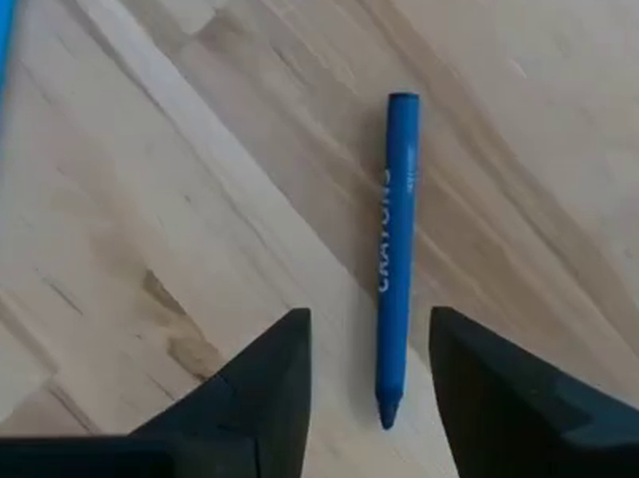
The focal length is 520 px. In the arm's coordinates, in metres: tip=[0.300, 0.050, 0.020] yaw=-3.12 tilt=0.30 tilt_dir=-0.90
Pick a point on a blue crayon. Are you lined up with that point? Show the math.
Blue crayon: at (404, 102)
Where the gripper would land: (386, 301)
Offset right in the image ≈ 0.004 m
Offset up in the image ≈ 0.050 m
Image right, in the arm's axes = (cos(yaw), sin(yaw)) = (cos(-3.12), sin(-3.12)) = (-1.000, -0.022)
Image up, in the arm's axes = (-sin(yaw), cos(yaw)) = (0.022, -1.000)
Move = offset right × image right + offset up × image up = 0.004 × (-1.000, -0.022) + 0.050 × (0.022, -1.000) = (-0.003, -0.050) m
Goal = tip + move = (0.300, 0.050) + (-0.003, -0.050) = (0.297, 0.000) m
Length of the move = √((-0.003)² + (-0.050)²) = 0.050 m
Lined up (within 0.02 m)? 0.050 ≥ 0.02, so no
